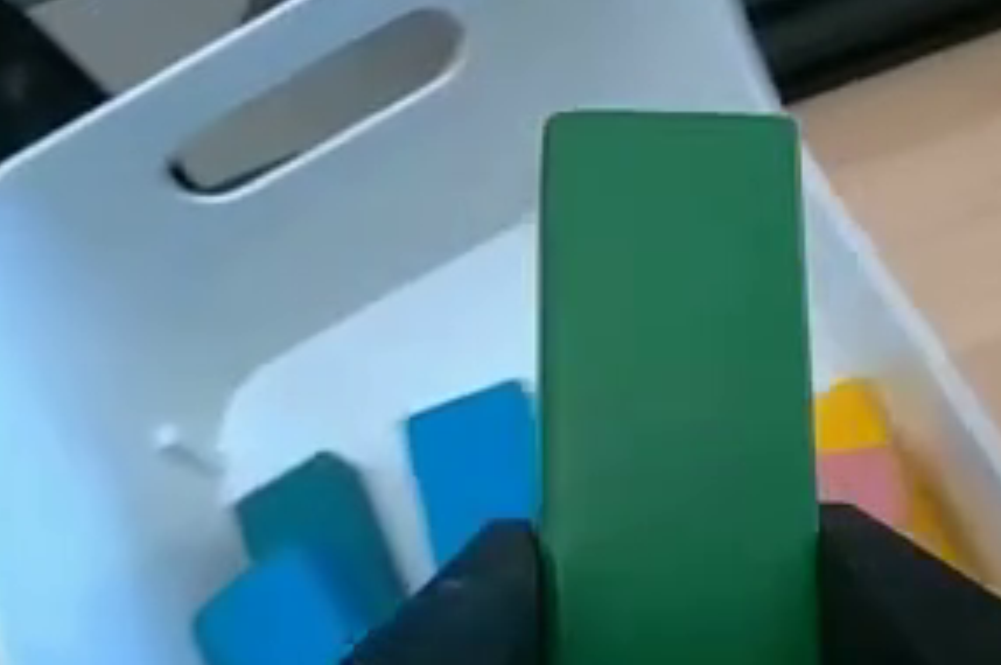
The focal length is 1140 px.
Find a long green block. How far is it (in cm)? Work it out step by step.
Position in the image: (680, 449)
Edge pixels: (540, 539), (817, 539)
Span in pixels = 817 − 540 = 277 px
Physical span ≈ 2.3 cm
Distance = focal length × physical span ÷ span in pixels = 1140 × 2.3 ÷ 277 = 9.5 cm
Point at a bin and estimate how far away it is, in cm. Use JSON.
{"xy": [103, 274], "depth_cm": 20.8}
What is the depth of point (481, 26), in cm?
19.8
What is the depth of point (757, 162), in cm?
10.4
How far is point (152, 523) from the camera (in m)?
0.214
